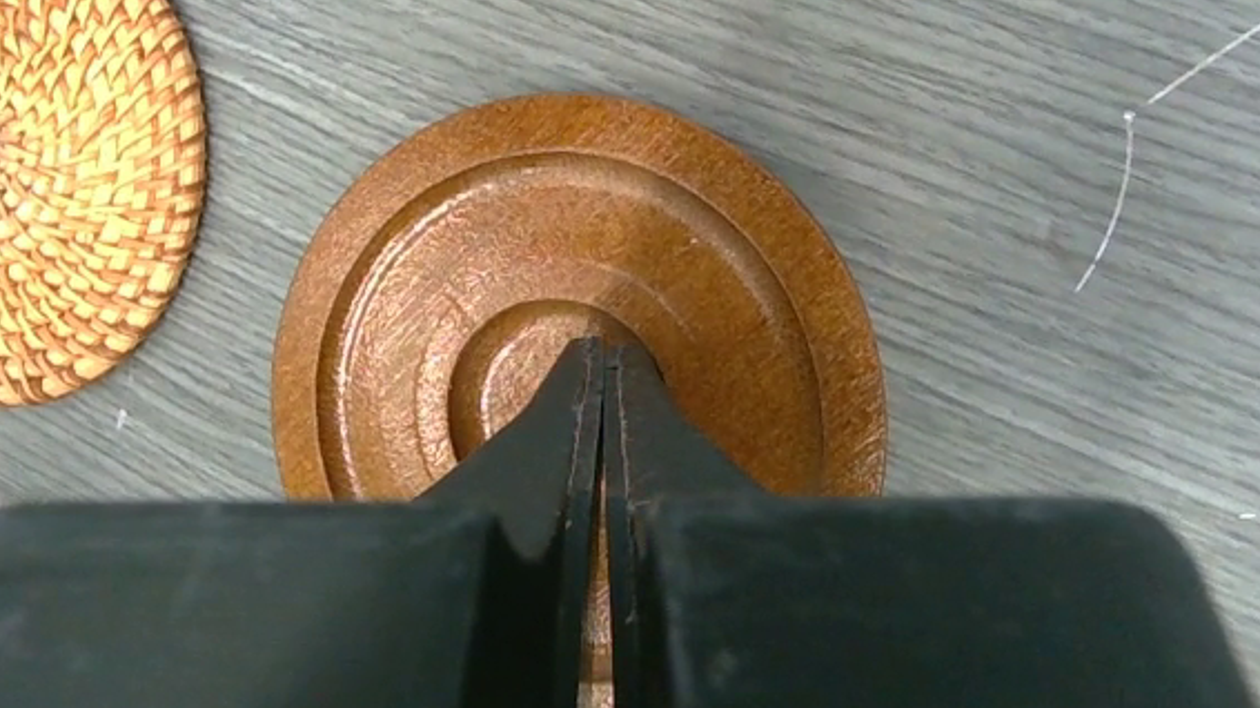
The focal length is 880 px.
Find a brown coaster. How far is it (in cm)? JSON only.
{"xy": [535, 223], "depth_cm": 14.8}
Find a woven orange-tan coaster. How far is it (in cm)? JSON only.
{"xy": [61, 170], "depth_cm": 17.9}
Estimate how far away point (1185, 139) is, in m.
0.133
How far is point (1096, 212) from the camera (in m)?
0.136
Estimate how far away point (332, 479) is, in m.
0.157
